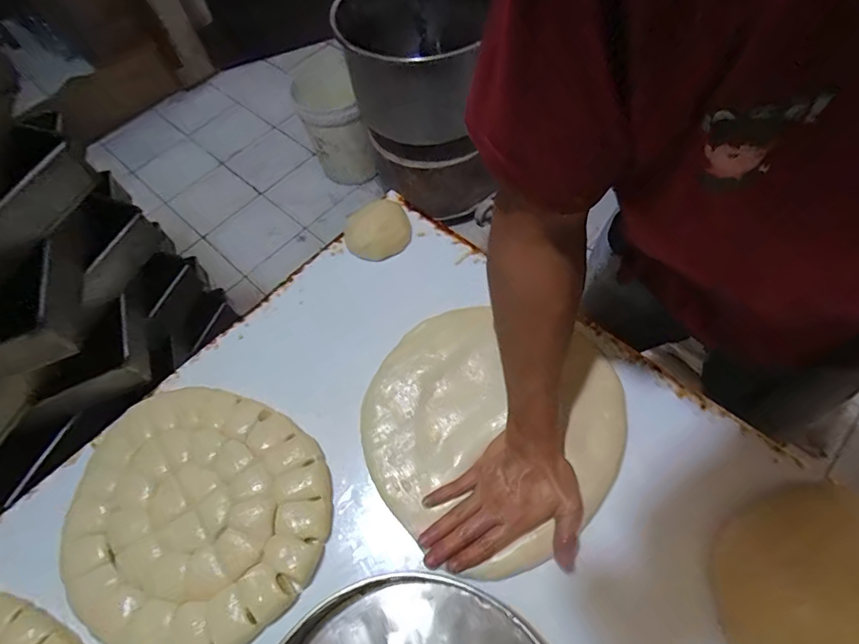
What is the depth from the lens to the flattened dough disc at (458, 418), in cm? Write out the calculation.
Edges: (483, 306), (483, 581)
Actual span across the view ≈ 33.9 cm
Span in the image = 581 - 306 = 275 px
Focal length ≈ 460 px
Depth = focal length · actual span / span in the image = 460 · 33.9 / 275 = 56.7 cm
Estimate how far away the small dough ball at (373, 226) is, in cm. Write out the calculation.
Edges: (344, 229), (411, 229)
Actual span across the view ≈ 10.8 cm
Span in the image = 411 - 344 = 67 px
Depth = focal length · actual span / span in the image = 460 · 10.8 / 67 = 74.1 cm
